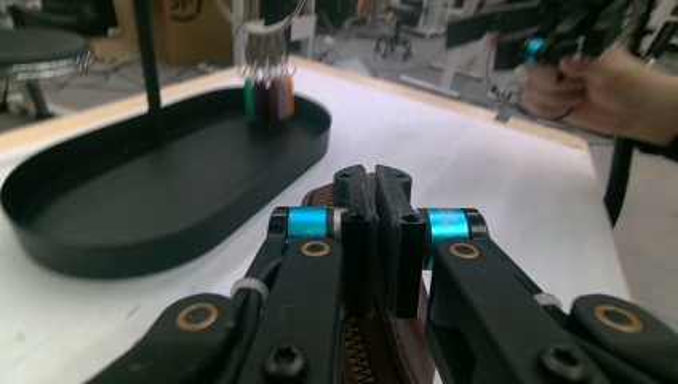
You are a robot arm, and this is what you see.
Of the spot at (560, 16) and the spot at (64, 114), the shallower in depth is the spot at (560, 16).
Between the spot at (168, 239) and the spot at (440, 192), the nearer to the camera turns out to be the spot at (168, 239).
Looking through the camera, the spot at (58, 170) is about 27 centimetres away.
In camera coordinates, the spot at (539, 263) has a depth of 27 centimetres.
From the lens, the spot at (146, 157) is about 32 centimetres away.
